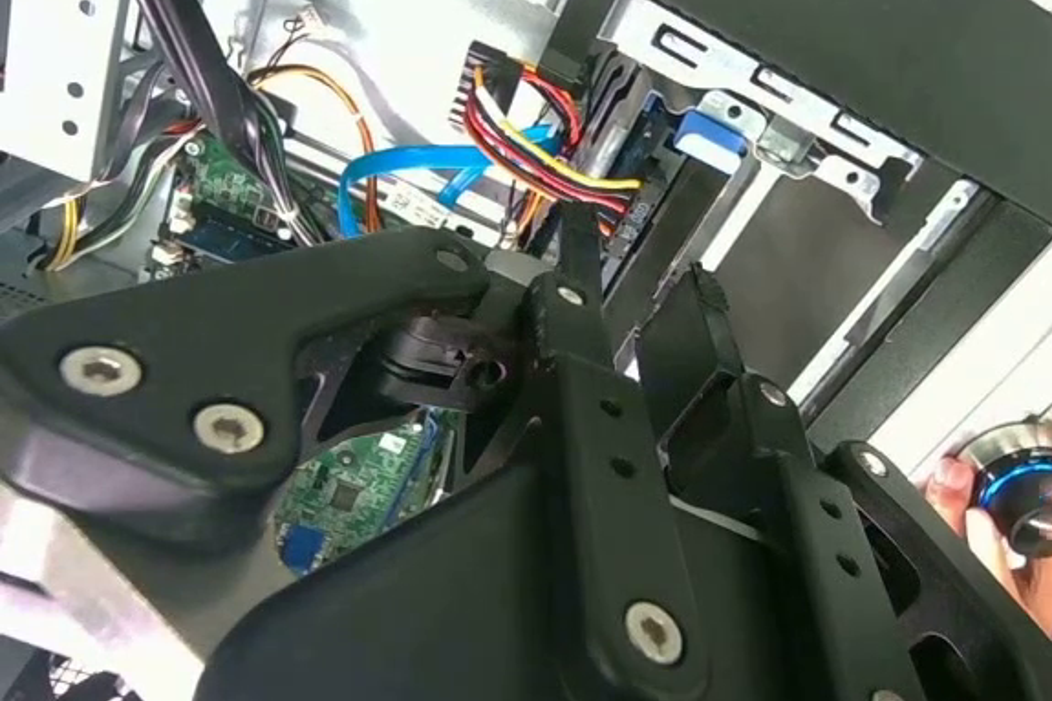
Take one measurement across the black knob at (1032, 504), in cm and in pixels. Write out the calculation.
Actual size ~ 7.4 cm
Edge pixels: (1009, 425), (1048, 555)
Size in the image = sqrt((1048 - 1009)**2 + (555 - 425)**2) = 136 px
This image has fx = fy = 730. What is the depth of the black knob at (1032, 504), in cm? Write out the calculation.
Depth = focal length * actual size / size in the image = 730 * 7.4 / 136 = 39.7 cm
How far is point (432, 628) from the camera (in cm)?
6.2
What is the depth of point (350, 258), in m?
0.097
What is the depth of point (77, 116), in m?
0.171
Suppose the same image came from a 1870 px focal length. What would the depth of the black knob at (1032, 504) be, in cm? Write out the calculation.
Depth = focal length * actual size / size in the image = 1870 * 7.4 / 136 = 101.8 cm
